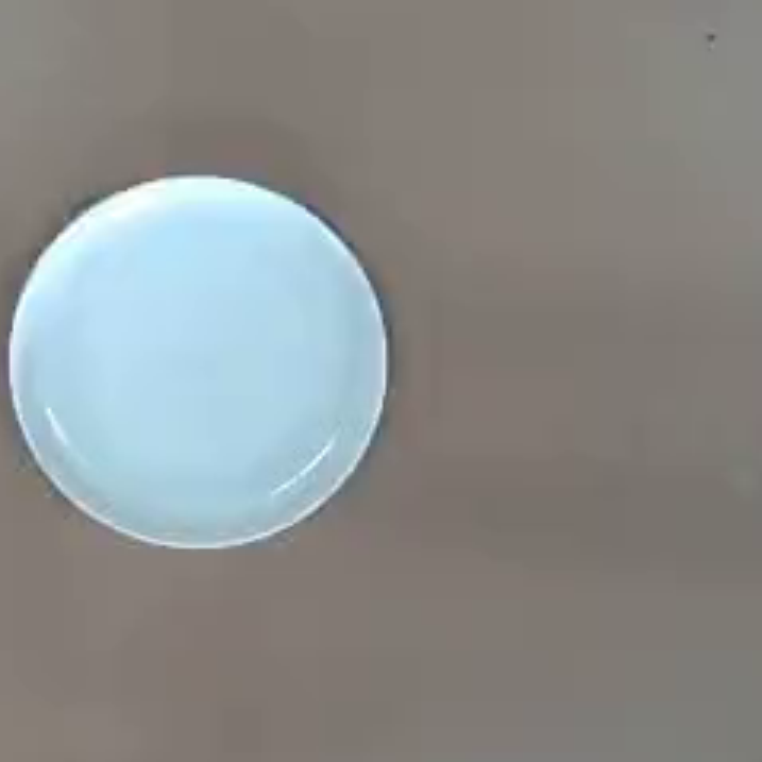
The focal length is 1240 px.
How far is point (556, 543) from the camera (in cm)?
65.2
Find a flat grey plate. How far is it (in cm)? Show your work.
Location: (202, 361)
Endpoints: (7, 363), (390, 363)
Size in pixels = 390 - 7 = 383 px
True size ≈ 18.9 cm
Depth = focal length × true size / size in pixels = 1240 × 18.9 / 383 = 61.2 cm
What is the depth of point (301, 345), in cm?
61.5
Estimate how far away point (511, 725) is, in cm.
67.4
